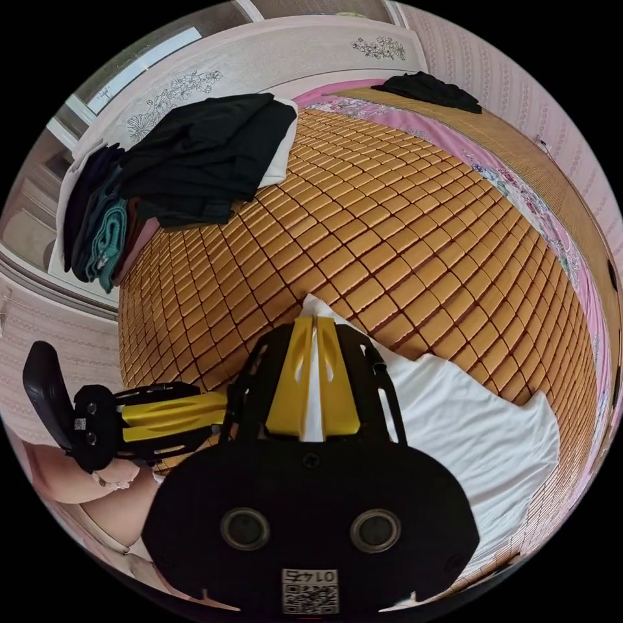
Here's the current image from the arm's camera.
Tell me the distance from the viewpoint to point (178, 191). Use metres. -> 0.183
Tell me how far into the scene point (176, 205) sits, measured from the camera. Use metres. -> 0.210
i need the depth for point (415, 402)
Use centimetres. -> 14.4
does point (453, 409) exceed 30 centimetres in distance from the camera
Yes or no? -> no
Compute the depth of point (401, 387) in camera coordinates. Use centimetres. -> 14.8
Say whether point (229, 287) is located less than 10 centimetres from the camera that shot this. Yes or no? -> no
